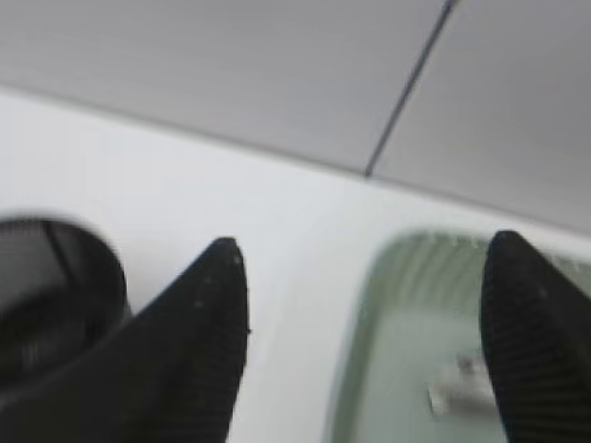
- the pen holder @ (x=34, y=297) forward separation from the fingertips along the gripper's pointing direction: 15.3 centimeters
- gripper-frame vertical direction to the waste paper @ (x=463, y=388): down
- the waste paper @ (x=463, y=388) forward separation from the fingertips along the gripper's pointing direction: 15.4 centimeters
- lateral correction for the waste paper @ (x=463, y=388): right
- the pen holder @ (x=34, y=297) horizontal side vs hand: left
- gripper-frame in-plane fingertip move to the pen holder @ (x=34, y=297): left 15.6 centimeters; down 11.7 centimeters
